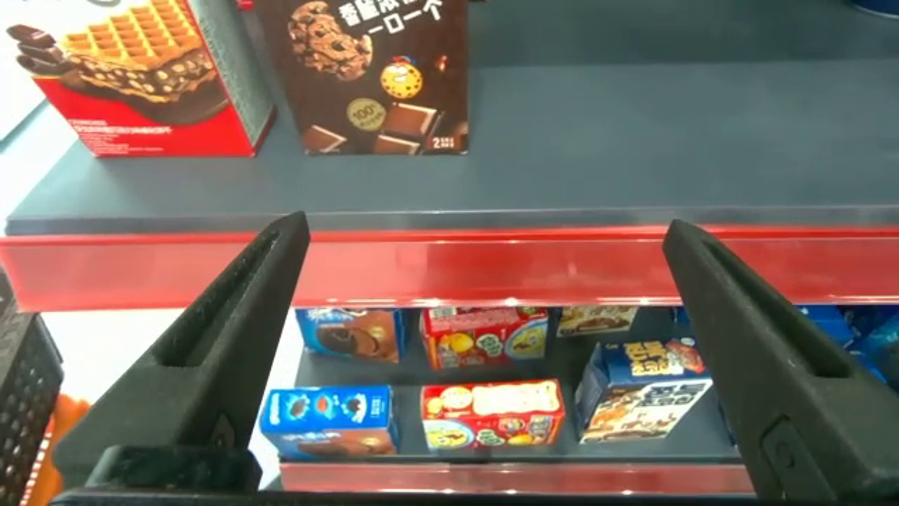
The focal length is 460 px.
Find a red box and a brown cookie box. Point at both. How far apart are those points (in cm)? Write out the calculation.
Red box: at (472, 336), depth ≈ 52.5 cm
Brown cookie box: at (370, 55), depth ≈ 19.8 cm
Offset across the image ≈ 18.8 cm
Depth offset = 52.5 − 19.8 = 32.7 cm
Total distance = √(offset across the image² + depth offset²) = √(18.8² + 32.7²) = 37.7 cm
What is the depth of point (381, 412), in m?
0.453
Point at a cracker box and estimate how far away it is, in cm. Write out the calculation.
Location: (492, 413)
Opposite edges: (423, 418), (563, 411)
Apparent size = √((563 − 423)² + (418 − 411)²) = 140 px
Real size ≈ 14.0 cm
Distance from the camera = focal length × real size ÷ apparent size = 460 × 14.0 ÷ 140 = 46.0 cm
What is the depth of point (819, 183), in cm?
21.6
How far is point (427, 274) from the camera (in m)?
0.220
